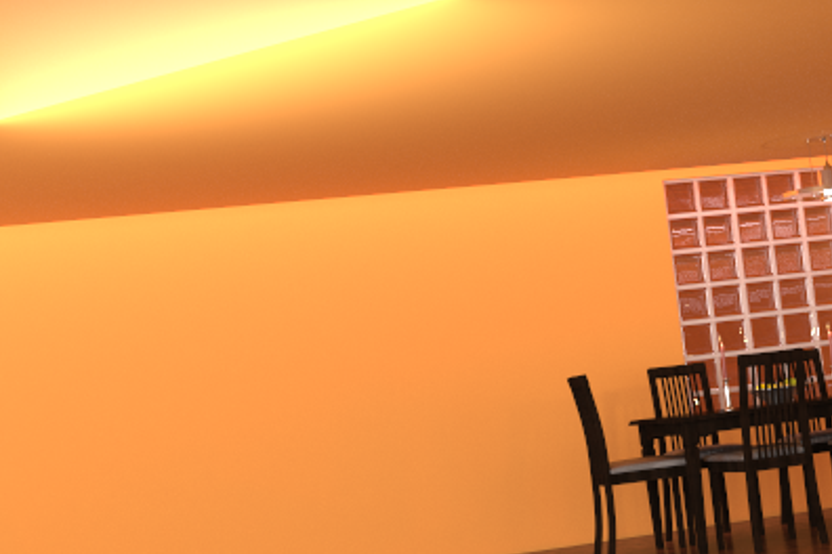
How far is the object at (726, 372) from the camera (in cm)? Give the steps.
Opposite edges: (723, 334), (723, 410)
True span ~ 32.6 cm
Span in the image = 410 - 334 = 76 px
Focal length ~ 1860 px
Depth = focal length * true span / span in the image = 1860 * 32.6 / 76 = 797.8 cm
